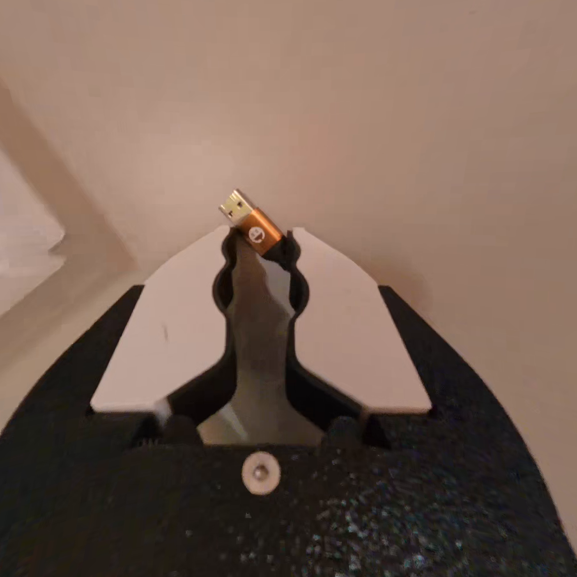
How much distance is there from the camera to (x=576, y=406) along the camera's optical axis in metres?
0.162

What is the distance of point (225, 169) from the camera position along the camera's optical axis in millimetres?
138

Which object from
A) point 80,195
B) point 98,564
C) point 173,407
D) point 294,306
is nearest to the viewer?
point 98,564

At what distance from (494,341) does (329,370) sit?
11.9cm

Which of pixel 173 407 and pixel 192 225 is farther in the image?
pixel 192 225

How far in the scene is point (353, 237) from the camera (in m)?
0.146

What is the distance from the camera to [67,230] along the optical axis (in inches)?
5.51

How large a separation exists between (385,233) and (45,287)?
164 mm

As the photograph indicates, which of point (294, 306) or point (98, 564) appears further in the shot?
point (294, 306)

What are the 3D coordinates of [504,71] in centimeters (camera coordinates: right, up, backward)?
(9.3, 9.4, -13.5)

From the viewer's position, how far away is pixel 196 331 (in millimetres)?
78

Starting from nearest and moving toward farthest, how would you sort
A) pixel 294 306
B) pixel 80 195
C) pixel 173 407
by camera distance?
pixel 173 407, pixel 294 306, pixel 80 195

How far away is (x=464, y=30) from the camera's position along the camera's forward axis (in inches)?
5.16

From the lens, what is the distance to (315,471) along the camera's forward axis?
5.3 cm

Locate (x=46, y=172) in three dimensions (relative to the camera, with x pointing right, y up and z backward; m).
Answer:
(-0.114, 0.055, -0.135)

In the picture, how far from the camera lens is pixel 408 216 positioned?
14.5cm

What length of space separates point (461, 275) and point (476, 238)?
0.018 metres

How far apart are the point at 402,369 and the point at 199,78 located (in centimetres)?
14.1

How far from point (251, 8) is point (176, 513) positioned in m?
0.174

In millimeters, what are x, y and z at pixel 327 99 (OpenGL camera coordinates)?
(17, 85, -134)

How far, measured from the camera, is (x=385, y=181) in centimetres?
14.2

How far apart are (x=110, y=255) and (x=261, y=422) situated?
10.9cm
